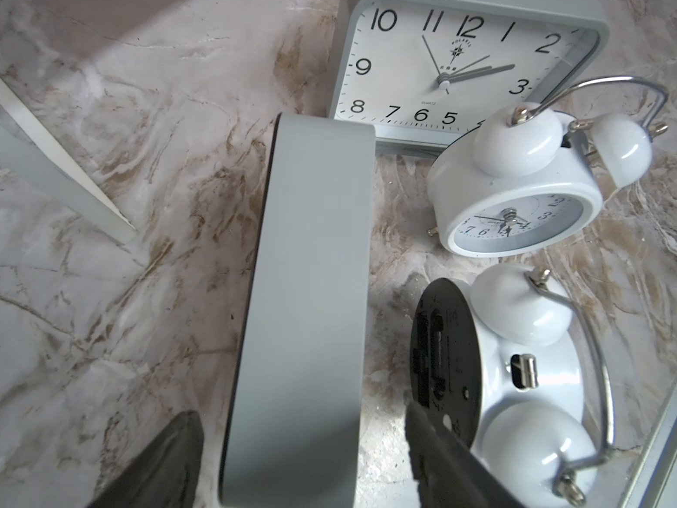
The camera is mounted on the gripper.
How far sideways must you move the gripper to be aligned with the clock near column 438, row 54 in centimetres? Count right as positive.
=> 7.9
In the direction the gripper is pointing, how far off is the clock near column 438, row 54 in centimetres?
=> 14.1
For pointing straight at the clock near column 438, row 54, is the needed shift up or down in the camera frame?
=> up
